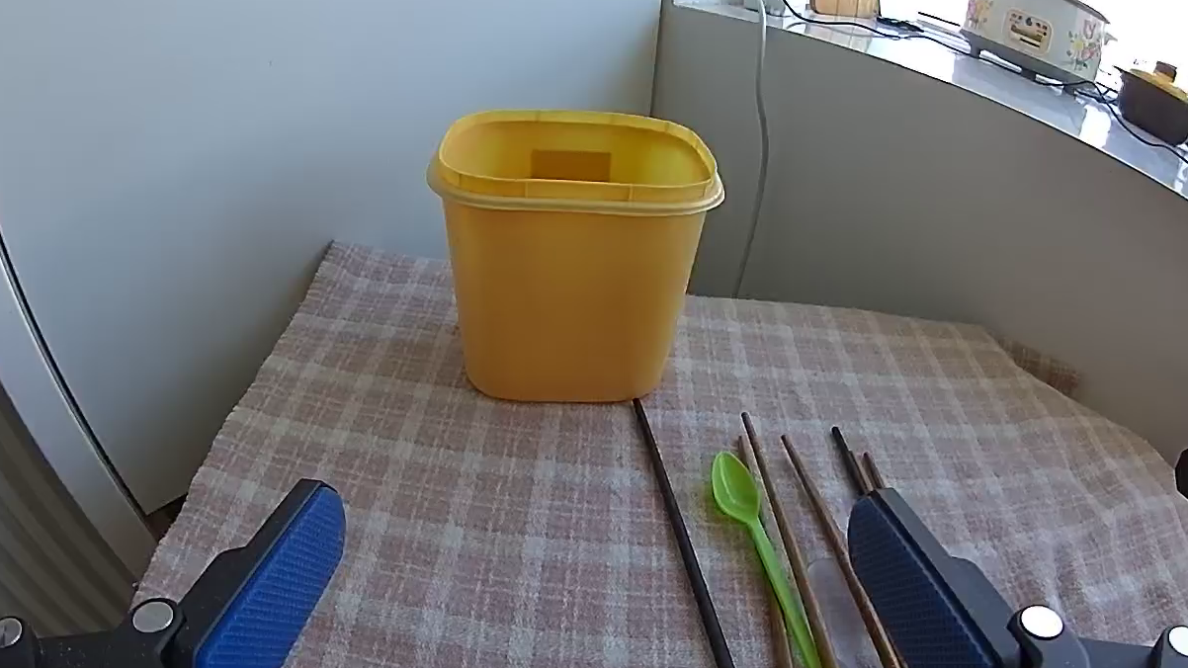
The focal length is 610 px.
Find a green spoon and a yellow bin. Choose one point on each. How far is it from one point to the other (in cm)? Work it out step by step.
Green spoon: at (733, 484), depth ~ 29.2 cm
Yellow bin: at (574, 216), depth ~ 26.6 cm
Offset across the image ~ 15.0 cm
Depth offset = 29.2 - 26.6 = 2.6 cm
Distance = sqrt(offset across the image**2 + depth offset**2) = sqrt(15.0**2 + 2.6**2) = 15.2 cm
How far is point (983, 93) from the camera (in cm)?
41.1
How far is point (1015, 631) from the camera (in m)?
0.060
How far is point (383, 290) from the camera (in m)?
0.422
